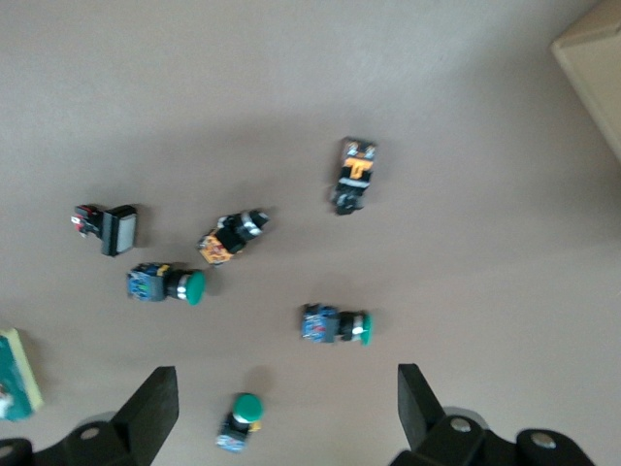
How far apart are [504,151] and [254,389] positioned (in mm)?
412

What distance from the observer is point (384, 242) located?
417 mm

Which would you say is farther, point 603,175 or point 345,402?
point 345,402

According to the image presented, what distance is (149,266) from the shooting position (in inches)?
16.75

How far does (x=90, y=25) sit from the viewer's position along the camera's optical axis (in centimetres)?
35.3

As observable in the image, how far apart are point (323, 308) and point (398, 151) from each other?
0.20m

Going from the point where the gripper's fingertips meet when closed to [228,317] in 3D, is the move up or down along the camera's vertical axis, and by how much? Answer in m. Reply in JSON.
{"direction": "down", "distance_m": 0.042}

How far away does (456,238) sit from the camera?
1.358 ft

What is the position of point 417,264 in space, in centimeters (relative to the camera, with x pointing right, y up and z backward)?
(11.9, -3.4, -42.6)

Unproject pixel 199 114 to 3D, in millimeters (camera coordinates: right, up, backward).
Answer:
(-114, 121, -377)

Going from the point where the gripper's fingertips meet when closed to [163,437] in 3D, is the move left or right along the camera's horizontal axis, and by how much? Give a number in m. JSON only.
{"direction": "left", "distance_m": 0.042}

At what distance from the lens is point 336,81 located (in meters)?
0.36

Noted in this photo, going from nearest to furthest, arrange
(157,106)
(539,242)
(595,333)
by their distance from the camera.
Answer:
(157,106) < (539,242) < (595,333)

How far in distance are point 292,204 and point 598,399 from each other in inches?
18.48

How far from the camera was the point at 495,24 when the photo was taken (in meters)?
0.34

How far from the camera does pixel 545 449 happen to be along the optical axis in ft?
0.30

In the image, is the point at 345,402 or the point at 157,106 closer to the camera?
the point at 157,106

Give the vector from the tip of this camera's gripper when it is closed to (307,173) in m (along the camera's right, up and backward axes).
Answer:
(0.005, 0.124, -0.230)

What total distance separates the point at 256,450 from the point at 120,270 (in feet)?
1.04

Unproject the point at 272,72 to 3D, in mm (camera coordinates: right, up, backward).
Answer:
(-39, 157, -362)

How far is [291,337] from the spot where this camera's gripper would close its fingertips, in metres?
0.31

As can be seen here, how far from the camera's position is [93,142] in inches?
15.34

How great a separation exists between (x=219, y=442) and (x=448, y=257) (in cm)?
37.7

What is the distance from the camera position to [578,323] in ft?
1.46

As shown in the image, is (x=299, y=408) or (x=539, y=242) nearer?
(x=539, y=242)

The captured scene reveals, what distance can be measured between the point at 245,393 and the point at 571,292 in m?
0.42

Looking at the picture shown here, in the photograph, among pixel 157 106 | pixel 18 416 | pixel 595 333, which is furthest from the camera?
pixel 18 416
